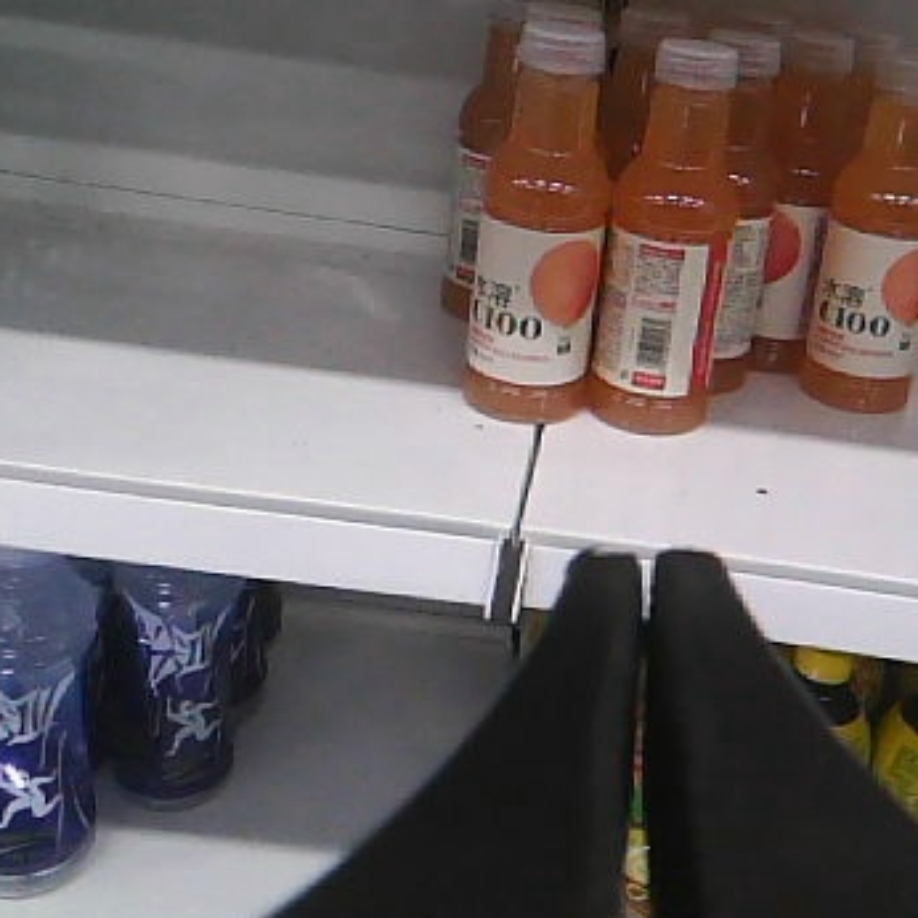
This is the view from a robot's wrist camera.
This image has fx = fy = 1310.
Q1. Estimate the actual length of the orange juice bottle @ (677,213). (Unit: cm)
A1. About 19.7cm.

Q2. Tell me how wide the orange juice bottle @ (677,213) is. (Unit: cm)
A2. About 5.8cm.

Q3. What distance is the orange juice bottle @ (677,213) from the camera at? (Unit: cm)
A3. About 63.8cm.

Q4. Find the depth of the peach drink bottle @ (890,195). (Unit: cm)
A4. About 70.5cm.

